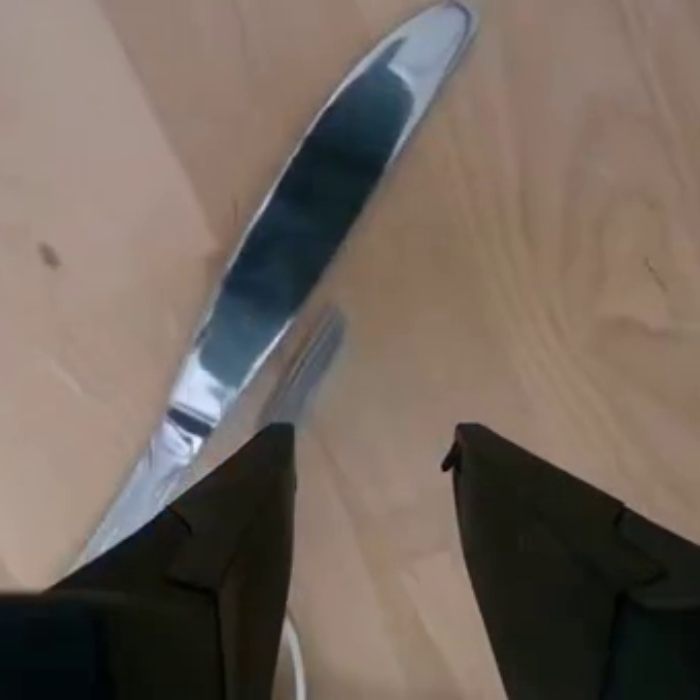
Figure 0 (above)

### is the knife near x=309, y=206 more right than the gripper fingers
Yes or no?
No.

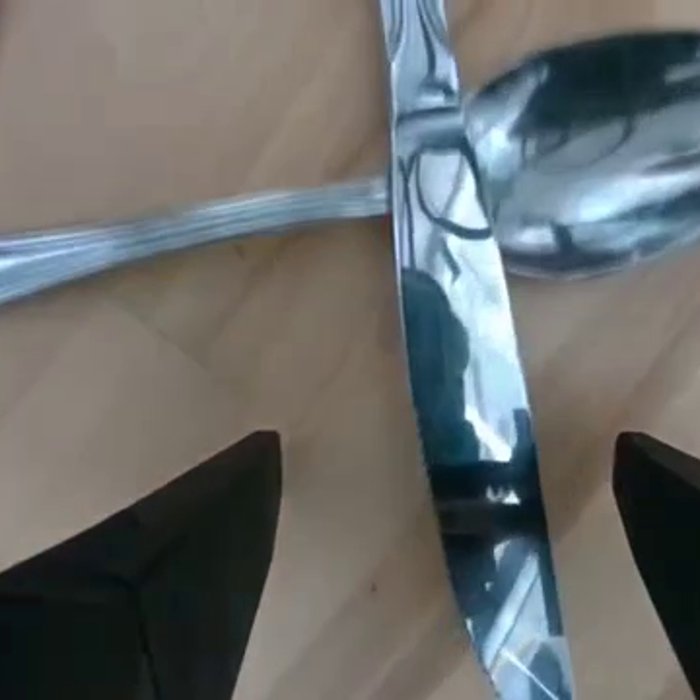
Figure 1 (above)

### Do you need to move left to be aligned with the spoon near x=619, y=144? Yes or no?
No.

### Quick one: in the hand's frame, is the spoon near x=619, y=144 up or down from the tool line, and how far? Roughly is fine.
Up 2 inches.

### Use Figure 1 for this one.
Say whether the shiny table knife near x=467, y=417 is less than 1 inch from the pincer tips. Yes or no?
Yes.

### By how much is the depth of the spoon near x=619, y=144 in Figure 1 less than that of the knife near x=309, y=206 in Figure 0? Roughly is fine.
2 inches.

